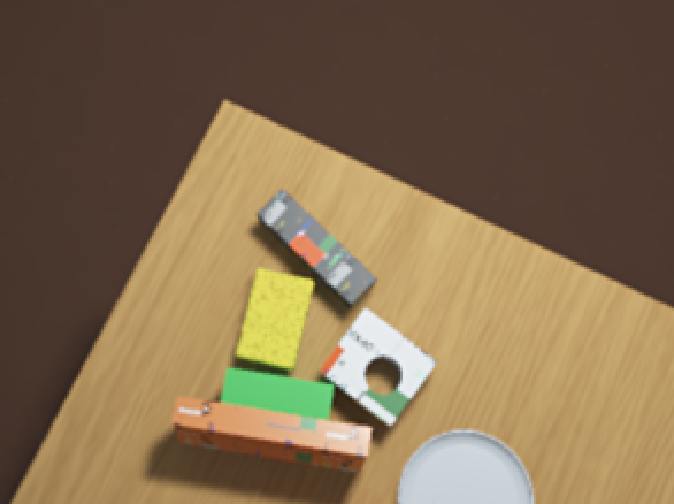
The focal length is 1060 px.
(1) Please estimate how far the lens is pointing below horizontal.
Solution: 80 degrees
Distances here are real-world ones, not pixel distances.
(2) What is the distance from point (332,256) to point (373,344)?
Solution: 95 mm
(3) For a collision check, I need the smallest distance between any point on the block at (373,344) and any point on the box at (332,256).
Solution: 12 mm
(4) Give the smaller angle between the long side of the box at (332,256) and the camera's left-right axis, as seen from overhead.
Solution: 44 degrees
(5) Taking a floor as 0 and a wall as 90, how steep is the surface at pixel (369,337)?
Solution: 0 degrees
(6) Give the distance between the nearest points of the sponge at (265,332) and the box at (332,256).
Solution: 8 mm
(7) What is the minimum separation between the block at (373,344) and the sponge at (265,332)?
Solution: 25 mm
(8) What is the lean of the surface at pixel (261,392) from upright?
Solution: 90 degrees
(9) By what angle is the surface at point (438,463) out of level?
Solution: 2 degrees
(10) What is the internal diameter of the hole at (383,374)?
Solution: 38 mm
